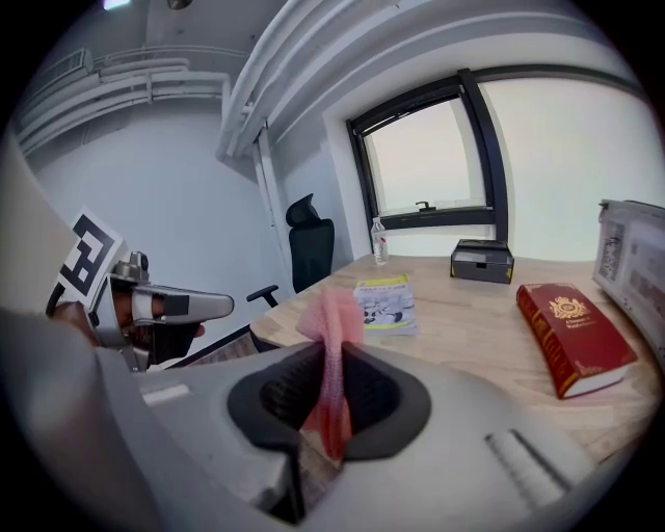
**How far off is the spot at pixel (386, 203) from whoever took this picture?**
~1.207 m

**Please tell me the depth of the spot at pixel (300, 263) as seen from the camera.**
~1.092 m

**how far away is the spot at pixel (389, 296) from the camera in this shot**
~0.439 m

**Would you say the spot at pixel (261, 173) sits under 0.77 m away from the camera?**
Nope

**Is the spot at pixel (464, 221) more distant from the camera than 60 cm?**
Yep

